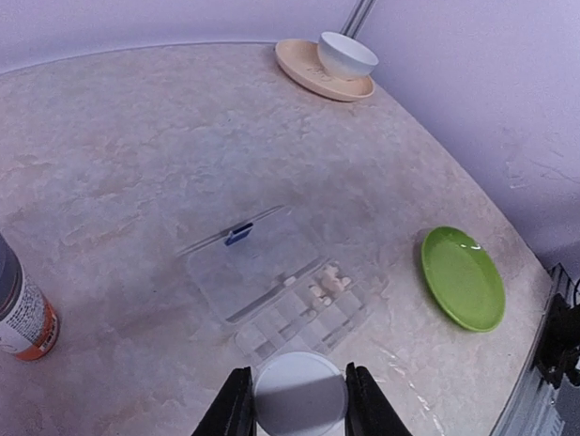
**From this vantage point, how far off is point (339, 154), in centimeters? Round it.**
45 centimeters

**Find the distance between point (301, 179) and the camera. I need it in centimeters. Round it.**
39 centimeters

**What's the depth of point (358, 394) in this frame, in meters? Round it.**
0.08 meters

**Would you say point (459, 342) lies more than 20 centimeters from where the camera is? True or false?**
true

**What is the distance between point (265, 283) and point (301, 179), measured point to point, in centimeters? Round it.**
15 centimeters

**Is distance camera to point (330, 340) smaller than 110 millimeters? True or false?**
false

